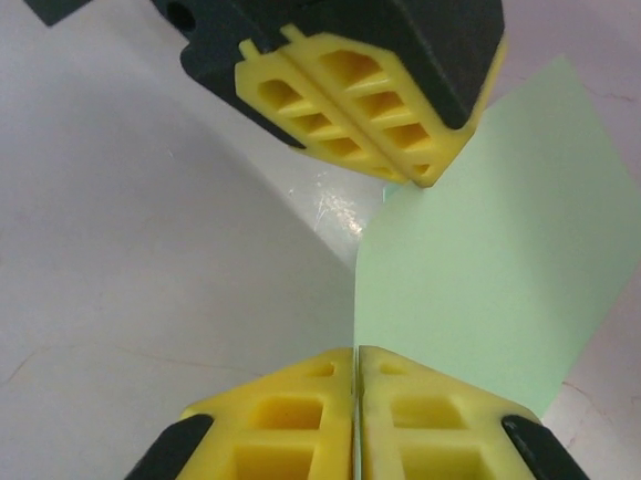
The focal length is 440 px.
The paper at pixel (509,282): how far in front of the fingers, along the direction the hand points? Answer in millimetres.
70
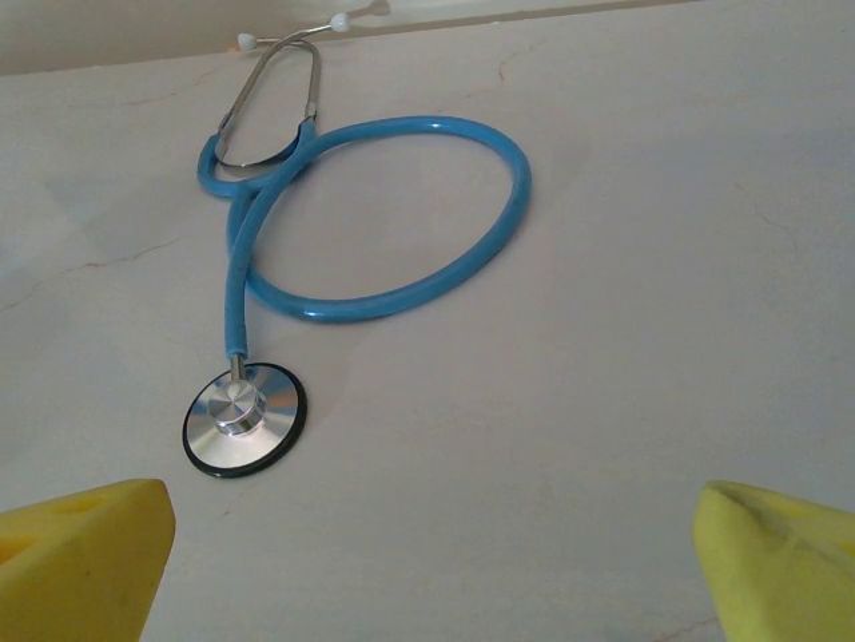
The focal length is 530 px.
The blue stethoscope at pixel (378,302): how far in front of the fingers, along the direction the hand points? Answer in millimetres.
123
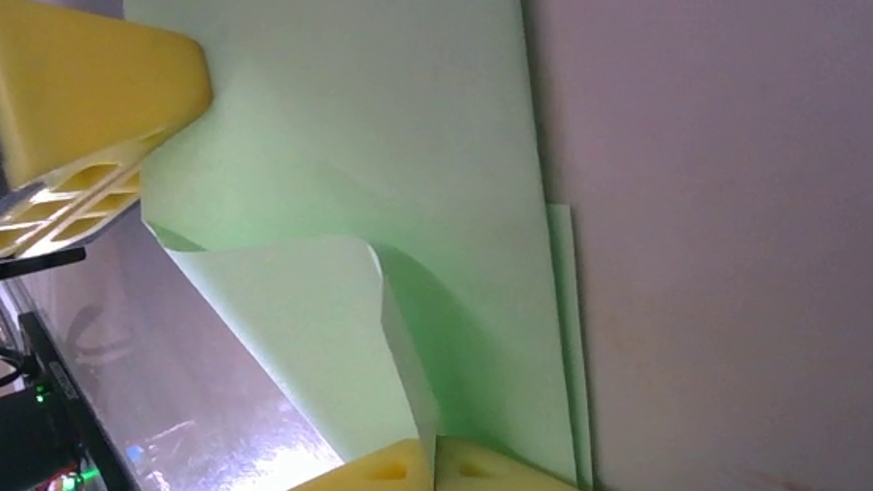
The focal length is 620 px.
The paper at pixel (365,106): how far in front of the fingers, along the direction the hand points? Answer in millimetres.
29
